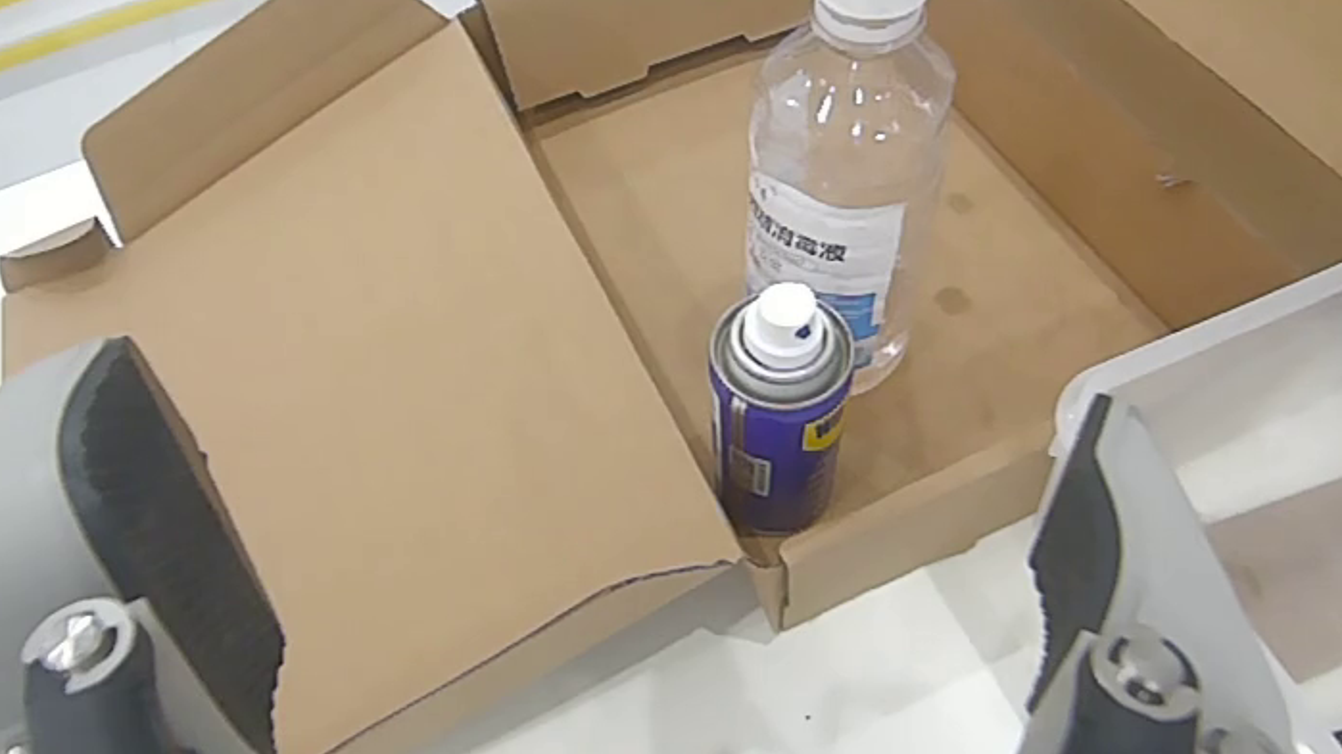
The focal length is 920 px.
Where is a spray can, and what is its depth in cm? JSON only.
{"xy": [780, 357], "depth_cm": 26.4}
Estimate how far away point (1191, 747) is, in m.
0.076
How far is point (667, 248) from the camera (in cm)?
42.6
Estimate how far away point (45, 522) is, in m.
0.092
